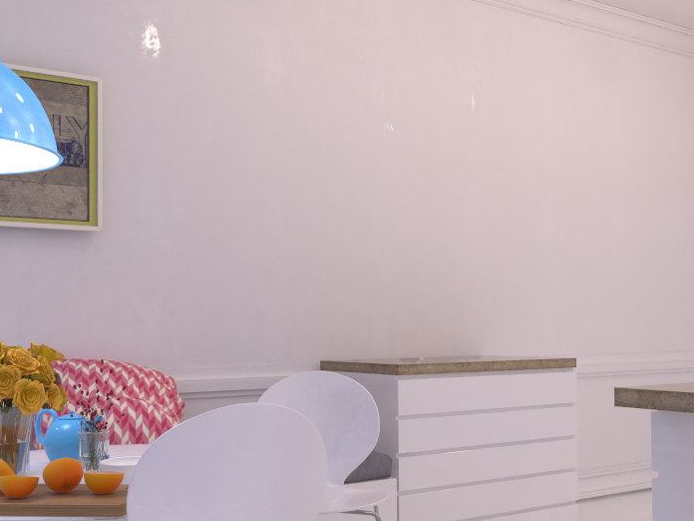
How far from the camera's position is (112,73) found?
3824mm

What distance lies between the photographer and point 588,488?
5.06m

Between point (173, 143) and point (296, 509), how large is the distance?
2.42 meters

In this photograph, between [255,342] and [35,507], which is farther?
[255,342]

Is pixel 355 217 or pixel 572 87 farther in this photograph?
pixel 572 87

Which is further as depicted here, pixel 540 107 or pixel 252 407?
pixel 540 107

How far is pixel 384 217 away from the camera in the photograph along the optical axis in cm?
448

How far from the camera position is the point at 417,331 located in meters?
4.54

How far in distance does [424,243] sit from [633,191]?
1.68 metres

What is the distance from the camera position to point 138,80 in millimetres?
3879

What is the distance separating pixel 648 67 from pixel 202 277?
3.32m

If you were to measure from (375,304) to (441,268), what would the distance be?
1.50 feet

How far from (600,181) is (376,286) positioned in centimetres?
176

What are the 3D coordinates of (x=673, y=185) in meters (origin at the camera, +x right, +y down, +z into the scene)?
(2.13, -0.49, 5.67)

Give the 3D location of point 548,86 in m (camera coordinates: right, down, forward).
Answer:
(1.18, -1.01, 5.14)

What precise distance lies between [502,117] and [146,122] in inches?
79.8

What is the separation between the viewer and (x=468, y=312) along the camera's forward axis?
186 inches

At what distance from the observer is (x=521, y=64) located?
16.5 ft

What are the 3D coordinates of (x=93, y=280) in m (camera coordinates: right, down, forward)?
(-1.04, 0.09, 3.72)

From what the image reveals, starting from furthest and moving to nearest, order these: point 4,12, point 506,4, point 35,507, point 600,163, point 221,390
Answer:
point 600,163 → point 506,4 → point 221,390 → point 4,12 → point 35,507

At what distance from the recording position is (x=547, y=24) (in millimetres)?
5167

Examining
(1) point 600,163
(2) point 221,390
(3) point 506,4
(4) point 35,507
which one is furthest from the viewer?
(1) point 600,163

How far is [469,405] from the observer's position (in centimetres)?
380
